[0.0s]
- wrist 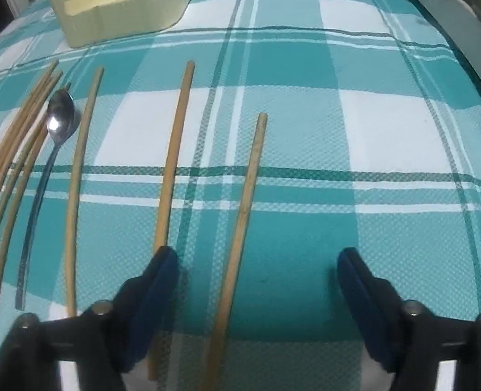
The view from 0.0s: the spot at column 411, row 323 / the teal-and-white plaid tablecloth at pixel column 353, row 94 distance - 17.7 cm
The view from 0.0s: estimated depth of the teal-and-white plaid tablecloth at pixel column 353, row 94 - 19.5 cm
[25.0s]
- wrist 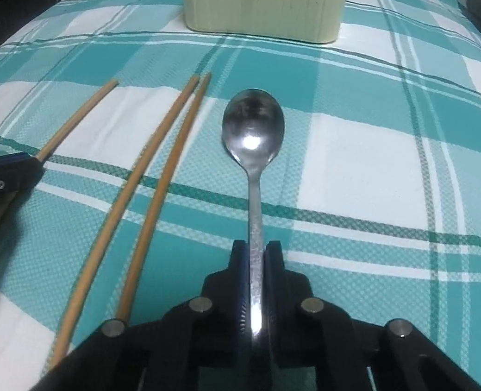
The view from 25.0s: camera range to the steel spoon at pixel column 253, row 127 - 15.2 cm
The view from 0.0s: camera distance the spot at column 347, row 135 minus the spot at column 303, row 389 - 6.7 cm
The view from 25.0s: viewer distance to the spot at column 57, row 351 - 9.9 cm
